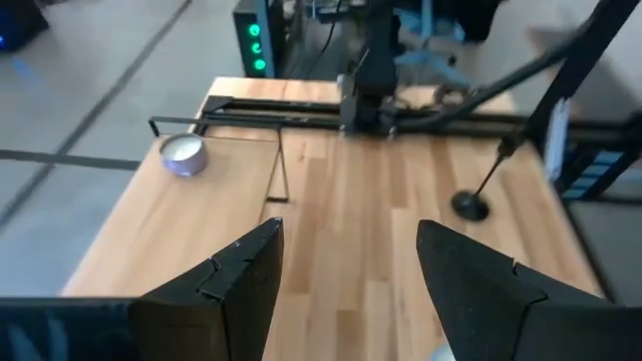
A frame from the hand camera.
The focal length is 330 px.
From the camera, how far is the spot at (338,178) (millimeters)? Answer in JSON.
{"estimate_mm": 649}
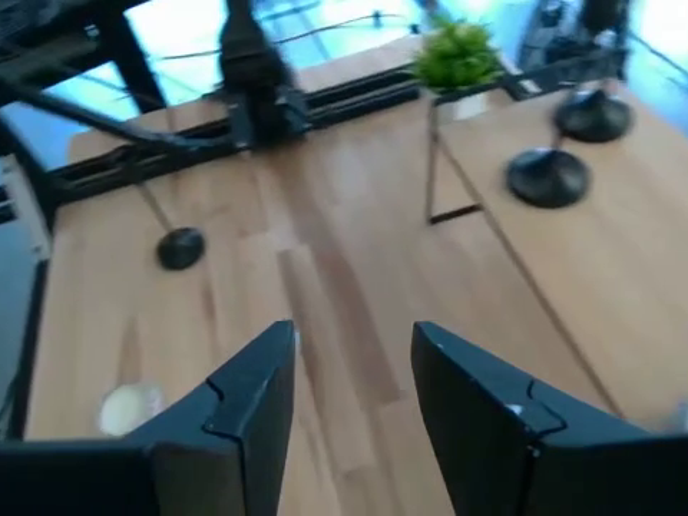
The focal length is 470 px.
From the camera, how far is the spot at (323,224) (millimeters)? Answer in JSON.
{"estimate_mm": 623}
